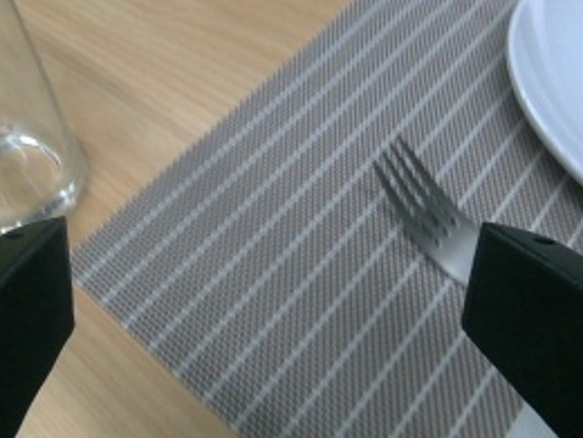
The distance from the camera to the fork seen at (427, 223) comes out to 19.2 cm.
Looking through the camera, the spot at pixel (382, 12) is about 26.1 cm away.
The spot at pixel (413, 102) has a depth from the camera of 22.9 cm.
